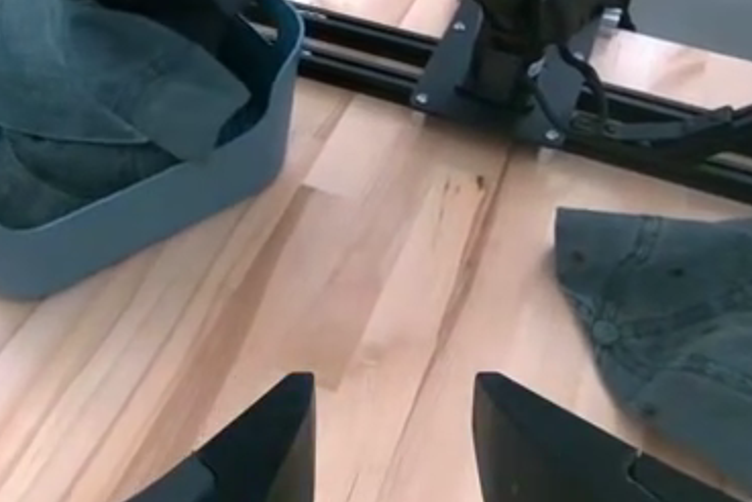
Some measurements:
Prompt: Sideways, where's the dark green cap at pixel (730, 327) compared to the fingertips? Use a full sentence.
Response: The arm's lateral step to align the jaws with the dark green cap at pixel (730, 327) is 0.223 m right.

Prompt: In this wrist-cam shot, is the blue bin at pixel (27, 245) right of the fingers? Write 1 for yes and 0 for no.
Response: 0

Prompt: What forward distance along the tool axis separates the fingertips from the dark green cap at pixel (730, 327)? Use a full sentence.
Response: Along the gripper's pointing direction, the dark green cap at pixel (730, 327) lies ahead of the fingertips by 0.264 m.

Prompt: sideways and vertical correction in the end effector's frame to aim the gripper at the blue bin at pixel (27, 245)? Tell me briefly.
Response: The gripper should go 0.194 m left and 0.051 m down.

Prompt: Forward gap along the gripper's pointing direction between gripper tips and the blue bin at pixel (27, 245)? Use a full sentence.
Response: Moving straight along its axis, the tool tip reaches the level of the blue bin at pixel (27, 245) after 0.275 m.

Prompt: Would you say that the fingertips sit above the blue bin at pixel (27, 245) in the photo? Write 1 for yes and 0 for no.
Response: 0.

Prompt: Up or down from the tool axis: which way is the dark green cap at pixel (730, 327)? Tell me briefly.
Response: Go down.

